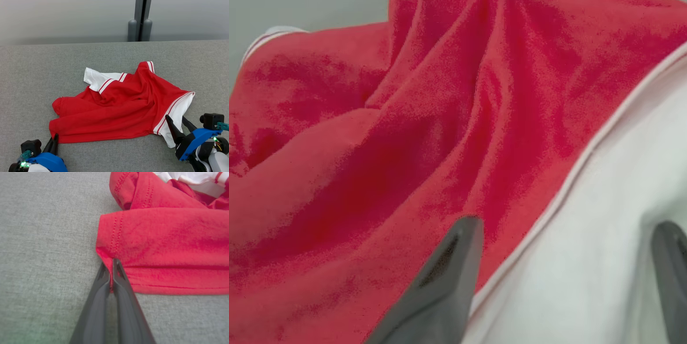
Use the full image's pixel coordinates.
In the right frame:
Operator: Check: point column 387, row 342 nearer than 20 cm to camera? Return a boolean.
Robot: True
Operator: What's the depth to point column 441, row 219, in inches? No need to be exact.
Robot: Roughly 6 in
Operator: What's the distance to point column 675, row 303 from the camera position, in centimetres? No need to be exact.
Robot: Roughly 7 cm
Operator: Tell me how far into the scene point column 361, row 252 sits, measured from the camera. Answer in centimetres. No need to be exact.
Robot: Roughly 15 cm
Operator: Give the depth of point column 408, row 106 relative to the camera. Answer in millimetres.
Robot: Roughly 148 mm
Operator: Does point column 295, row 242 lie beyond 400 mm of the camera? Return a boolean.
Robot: False
